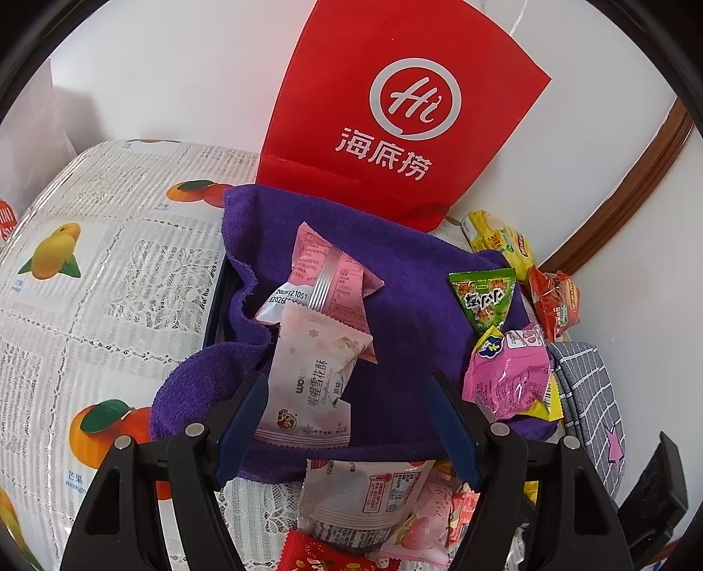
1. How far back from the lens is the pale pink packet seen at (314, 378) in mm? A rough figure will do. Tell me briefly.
Around 133 mm.
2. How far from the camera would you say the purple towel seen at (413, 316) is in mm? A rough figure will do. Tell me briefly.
That's 240 mm.
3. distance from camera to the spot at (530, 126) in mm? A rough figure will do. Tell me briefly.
279 mm, roughly.
